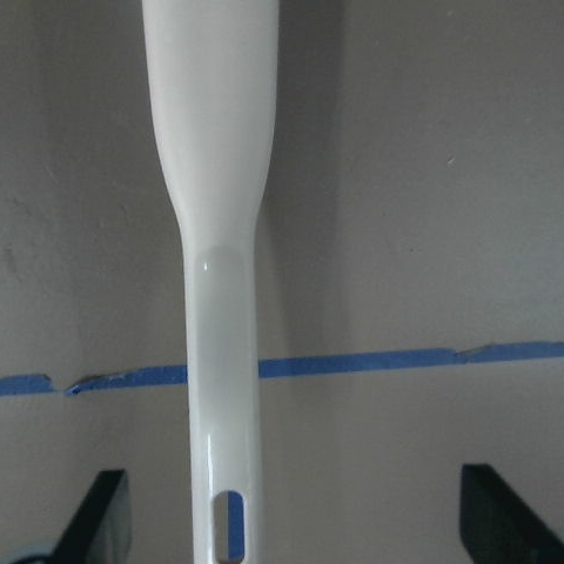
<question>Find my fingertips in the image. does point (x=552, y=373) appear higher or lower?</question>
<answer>Higher.</answer>
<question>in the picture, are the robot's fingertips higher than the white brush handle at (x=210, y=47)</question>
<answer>No.</answer>
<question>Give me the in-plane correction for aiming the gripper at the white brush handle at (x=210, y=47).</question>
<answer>Left by 2.4 cm, then up by 12.5 cm.</answer>
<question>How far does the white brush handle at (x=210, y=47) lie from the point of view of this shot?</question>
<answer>About 15.7 cm.</answer>
